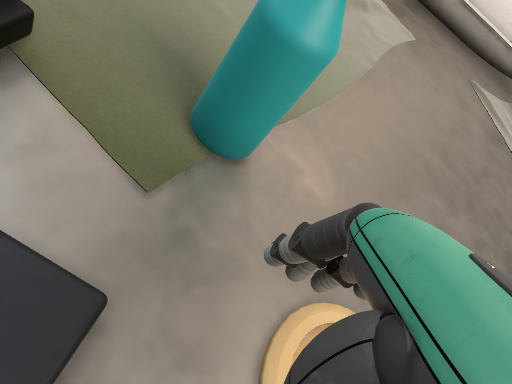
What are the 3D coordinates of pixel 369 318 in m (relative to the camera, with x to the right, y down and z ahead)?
(0.029, 0.032, 0.096)

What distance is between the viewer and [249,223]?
0.29 m

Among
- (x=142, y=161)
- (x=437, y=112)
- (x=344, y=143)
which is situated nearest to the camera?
(x=142, y=161)

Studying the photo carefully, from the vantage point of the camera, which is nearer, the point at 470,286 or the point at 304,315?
the point at 470,286

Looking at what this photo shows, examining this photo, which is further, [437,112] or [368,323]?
[437,112]

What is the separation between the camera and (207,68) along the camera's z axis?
1.182ft

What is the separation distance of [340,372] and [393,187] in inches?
15.05

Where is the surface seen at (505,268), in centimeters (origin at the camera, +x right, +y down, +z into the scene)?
(32.8, 10.1, 49.7)

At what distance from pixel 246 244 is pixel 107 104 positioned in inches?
5.63

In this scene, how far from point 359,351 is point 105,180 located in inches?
7.85

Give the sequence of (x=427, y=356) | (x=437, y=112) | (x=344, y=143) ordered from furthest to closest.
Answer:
1. (x=437, y=112)
2. (x=344, y=143)
3. (x=427, y=356)

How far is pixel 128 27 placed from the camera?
0.33 meters

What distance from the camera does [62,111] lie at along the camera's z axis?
0.821 feet

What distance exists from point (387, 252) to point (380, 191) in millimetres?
331

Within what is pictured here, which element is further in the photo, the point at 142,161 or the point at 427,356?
the point at 142,161

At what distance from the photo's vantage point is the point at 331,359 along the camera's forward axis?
9.4 cm

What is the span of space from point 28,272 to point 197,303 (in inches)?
3.82

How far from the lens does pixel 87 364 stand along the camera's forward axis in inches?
7.29

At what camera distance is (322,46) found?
23.1cm

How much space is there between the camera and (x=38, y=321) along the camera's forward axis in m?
0.16

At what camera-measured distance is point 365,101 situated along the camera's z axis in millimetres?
523

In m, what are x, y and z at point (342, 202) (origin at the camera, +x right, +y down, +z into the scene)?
(0.085, 0.010, 0.371)

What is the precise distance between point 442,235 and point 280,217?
20.2 cm
